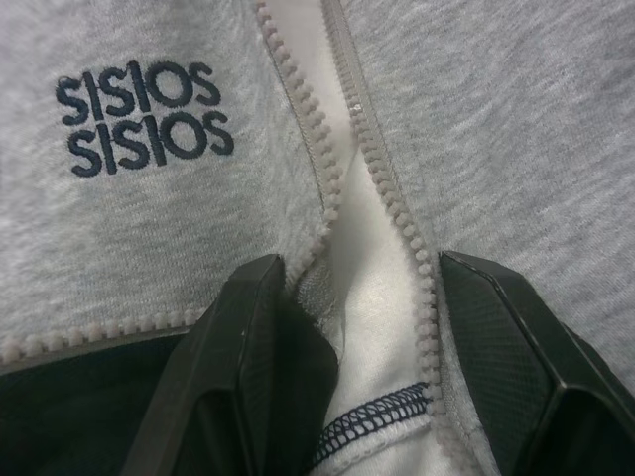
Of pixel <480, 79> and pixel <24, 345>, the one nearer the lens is pixel <24, 345>.
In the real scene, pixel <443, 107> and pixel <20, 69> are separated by 10.9cm, point to point.
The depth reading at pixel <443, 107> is 10.9cm.
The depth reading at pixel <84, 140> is 9.4cm.
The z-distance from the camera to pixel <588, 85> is 10.5cm.
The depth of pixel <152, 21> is 10.3cm.
